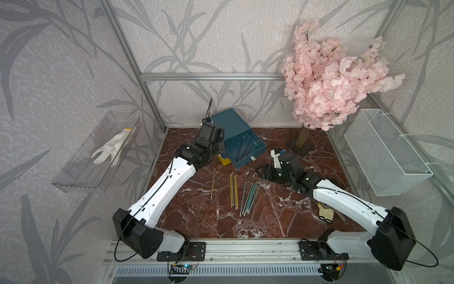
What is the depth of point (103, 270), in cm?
71.7
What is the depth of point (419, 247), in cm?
37.0
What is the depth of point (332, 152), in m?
1.107
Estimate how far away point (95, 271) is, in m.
0.701
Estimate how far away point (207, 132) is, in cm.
54.6
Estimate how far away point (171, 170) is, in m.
0.470
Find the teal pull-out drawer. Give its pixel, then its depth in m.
(242, 147), 0.925 m
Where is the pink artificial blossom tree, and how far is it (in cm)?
(325, 83), 62.2 cm
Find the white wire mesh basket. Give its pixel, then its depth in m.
(392, 169), 0.622 m
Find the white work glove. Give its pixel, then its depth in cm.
(114, 147), 64.8 cm
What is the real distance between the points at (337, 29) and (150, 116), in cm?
112.8
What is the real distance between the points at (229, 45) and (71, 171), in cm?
82.4
